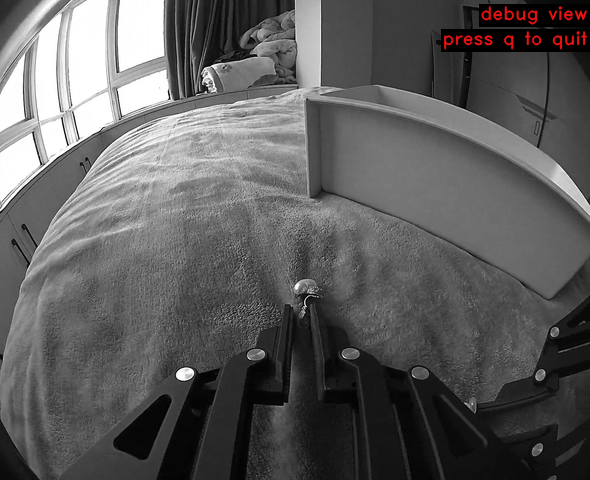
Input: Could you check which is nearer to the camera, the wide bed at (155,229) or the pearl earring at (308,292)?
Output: pearl earring
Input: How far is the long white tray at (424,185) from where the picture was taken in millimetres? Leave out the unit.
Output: 149
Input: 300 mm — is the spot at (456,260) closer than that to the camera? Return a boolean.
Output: True
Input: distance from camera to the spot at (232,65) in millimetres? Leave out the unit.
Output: 1034
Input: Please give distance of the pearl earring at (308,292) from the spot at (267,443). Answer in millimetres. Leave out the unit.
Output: 83
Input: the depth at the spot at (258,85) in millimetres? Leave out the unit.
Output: 1208
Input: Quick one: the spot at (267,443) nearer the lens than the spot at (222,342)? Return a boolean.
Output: True
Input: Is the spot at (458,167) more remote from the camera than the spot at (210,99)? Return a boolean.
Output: False
